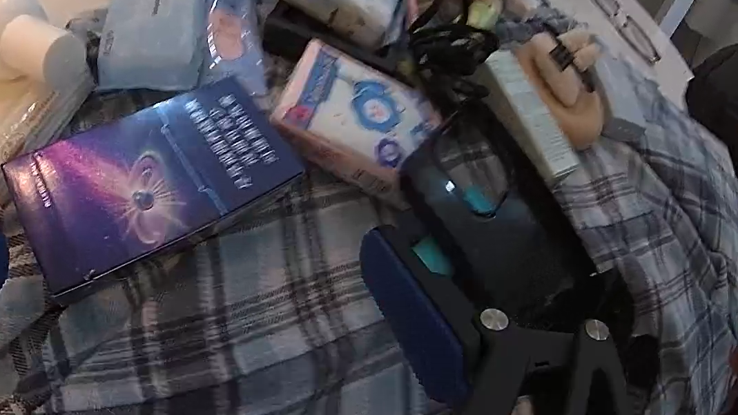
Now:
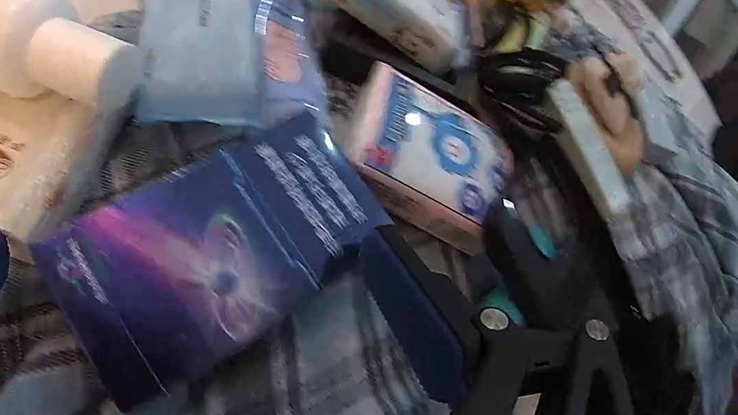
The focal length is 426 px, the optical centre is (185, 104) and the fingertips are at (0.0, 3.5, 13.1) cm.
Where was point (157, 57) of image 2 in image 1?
[114, 41]
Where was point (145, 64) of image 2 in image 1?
[103, 46]
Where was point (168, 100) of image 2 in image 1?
[121, 73]
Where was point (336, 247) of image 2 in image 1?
[247, 182]
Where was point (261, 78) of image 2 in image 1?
[201, 54]
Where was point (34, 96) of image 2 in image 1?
[14, 77]
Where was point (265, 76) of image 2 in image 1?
[207, 54]
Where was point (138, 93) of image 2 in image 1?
[96, 69]
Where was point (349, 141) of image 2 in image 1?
[275, 104]
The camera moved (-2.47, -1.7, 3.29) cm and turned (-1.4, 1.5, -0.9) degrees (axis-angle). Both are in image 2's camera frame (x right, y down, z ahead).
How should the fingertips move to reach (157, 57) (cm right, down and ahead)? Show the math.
Same point in image 1: (114, 41)
Lens distortion: small
Corrected for the turn = (114, 41) rotated by (1.4, -1.5, 0.9) degrees = (103, 29)
Parallax in x = 103 - 157 = -54 px
Pixels from centre = 103 - 185 = -82 px
Depth = (focal length * move right - pixels from centre * move ahead) / parallax = (426 * (-2.47) - (-82) * 3.29) / (-54) = (-1052.22 - (-269.78)) / (-54) = -782.44 / (-54) = 14.5 cm
Right of the camera = (x - centre x) * depth / focal length = (157 - 185) * 14.5 / 426 = -1.0 cm
Down from the camera = (y - centre y) * depth / focal length = (57 - 104) * 14.5 / 426 = -1.6 cm
Offset = (right, down, depth) - fingertips = (-1.0, -1.6, 14.5) - (0.0, 3.5, 13.1) = (-1.0, -5.1, 1.4) cm
Is that point where the fingertips would close? no
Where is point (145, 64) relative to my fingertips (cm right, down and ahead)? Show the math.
Same point in image 1: (103, 46)
Lens distortion: small
Corrected for the turn = (103, 46) rotated by (1.4, -1.5, 0.9) degrees = (92, 34)
Parallax in x = 92 - 145 = -53 px
Pixels from centre = 92 - 185 = -93 px
Depth = (focal length * move right - pixels from centre * move ahead) / parallax = (426 * (-2.47) - (-93) * 3.29) / (-53) = (-1052.22 - (-305.97)) / (-53) = -746.25 / (-53) = 14.1 cm
Right of the camera = (x - centre x) * depth / focal length = (145 - 185) * 14.1 / 426 = -1.3 cm
Down from the camera = (y - centre y) * depth / focal length = (64 - 104) * 14.1 / 426 = -1.3 cm
Offset = (right, down, depth) - fingertips = (-1.3, -1.3, 14.1) - (0.0, 3.5, 13.1) = (-1.3, -4.8, 1.0) cm
Is that point where the fingertips would close? no
